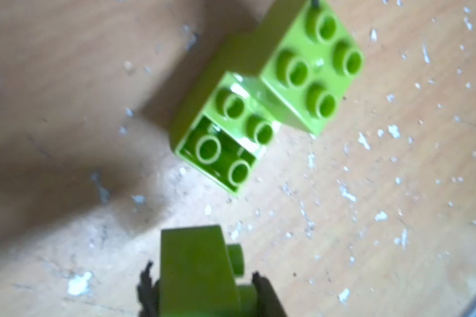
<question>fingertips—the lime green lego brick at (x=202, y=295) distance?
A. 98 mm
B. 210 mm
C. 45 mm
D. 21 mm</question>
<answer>D</answer>
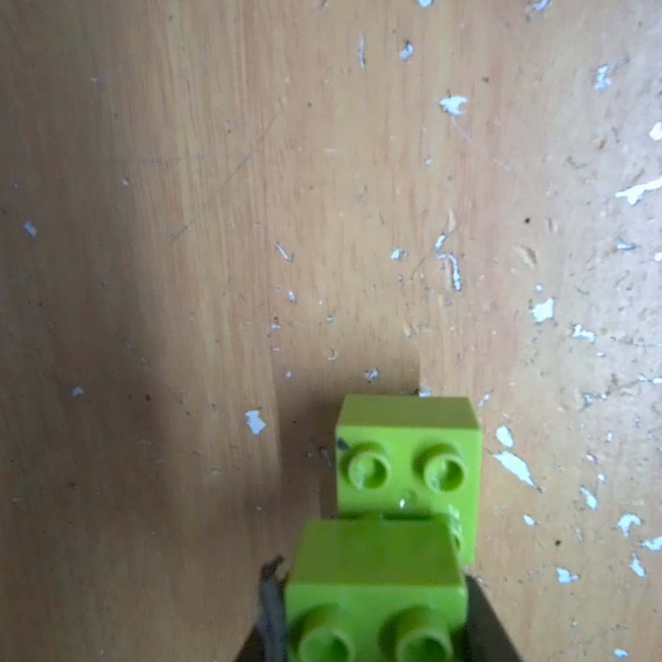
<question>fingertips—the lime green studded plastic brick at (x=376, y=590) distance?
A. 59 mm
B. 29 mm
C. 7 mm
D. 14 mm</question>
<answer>B</answer>
